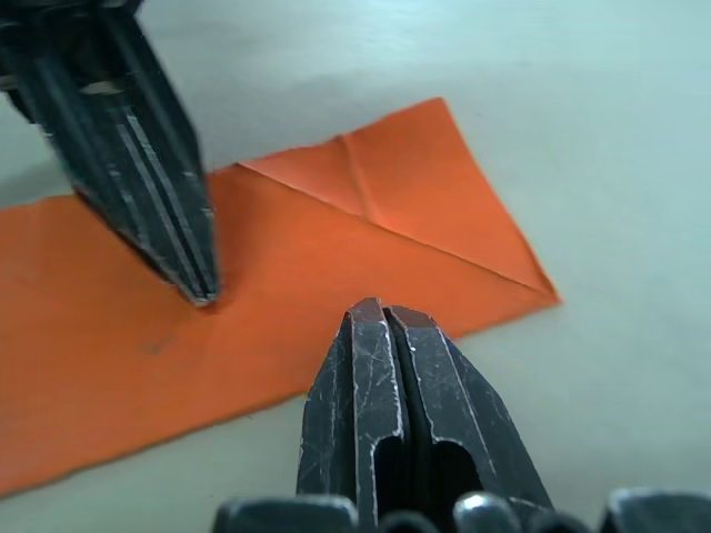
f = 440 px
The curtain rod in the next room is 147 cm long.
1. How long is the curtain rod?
The curtain rod is 147 cm long.
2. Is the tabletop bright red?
No, the tabletop is a pale grey-green.
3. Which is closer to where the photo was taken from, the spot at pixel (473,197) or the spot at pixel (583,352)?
The spot at pixel (583,352).
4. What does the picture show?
Two dark, scratched robot grippers are over a flat orange piece of material with a folded corner on a pale surface.
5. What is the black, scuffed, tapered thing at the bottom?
A robot gripper
